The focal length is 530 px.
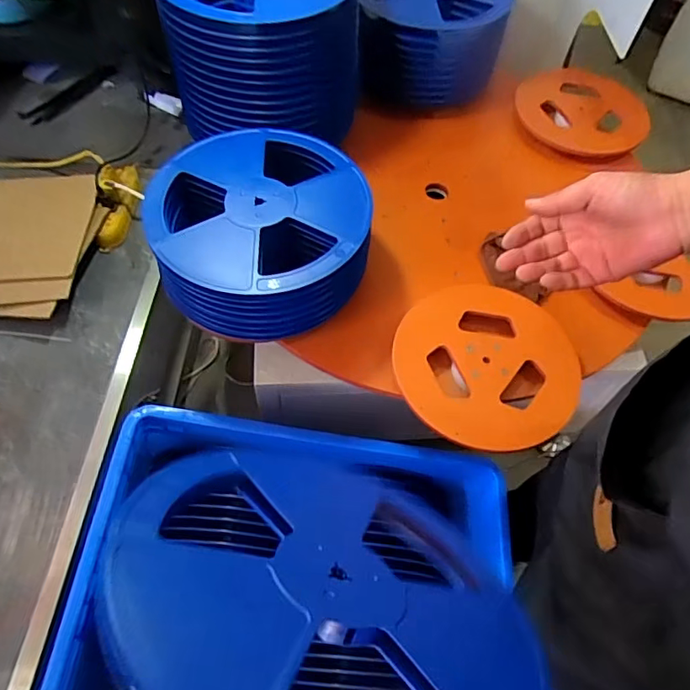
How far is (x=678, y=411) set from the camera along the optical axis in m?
0.378

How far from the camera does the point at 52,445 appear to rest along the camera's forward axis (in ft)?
2.537

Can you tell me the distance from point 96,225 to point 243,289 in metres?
0.435

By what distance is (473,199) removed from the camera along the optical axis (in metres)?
1.019

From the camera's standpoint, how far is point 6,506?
2.384 feet

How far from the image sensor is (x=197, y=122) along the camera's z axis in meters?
0.968

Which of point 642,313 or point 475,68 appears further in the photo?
point 475,68

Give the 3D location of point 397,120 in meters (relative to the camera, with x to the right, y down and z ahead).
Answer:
(0.111, -0.472, 1.118)

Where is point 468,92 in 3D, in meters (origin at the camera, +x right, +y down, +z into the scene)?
(0.263, -0.538, 1.135)

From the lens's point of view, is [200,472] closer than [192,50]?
Yes

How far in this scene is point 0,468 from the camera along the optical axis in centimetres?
75.4

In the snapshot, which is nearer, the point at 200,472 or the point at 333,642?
the point at 333,642

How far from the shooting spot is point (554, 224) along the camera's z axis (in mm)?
462

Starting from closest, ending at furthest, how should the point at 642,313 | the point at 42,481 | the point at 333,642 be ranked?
the point at 333,642 < the point at 42,481 < the point at 642,313

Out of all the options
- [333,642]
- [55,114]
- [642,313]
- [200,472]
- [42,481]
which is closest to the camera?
[333,642]

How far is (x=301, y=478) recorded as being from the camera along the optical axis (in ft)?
1.701

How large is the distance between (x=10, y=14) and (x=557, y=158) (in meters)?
1.796

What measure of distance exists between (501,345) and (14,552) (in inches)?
29.00

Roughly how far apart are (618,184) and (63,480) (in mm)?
773

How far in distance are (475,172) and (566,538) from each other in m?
0.801

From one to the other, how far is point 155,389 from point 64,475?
557mm

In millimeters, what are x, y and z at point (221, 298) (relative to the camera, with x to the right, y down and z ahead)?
(-163, -62, 704)

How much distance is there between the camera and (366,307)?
89.3 centimetres
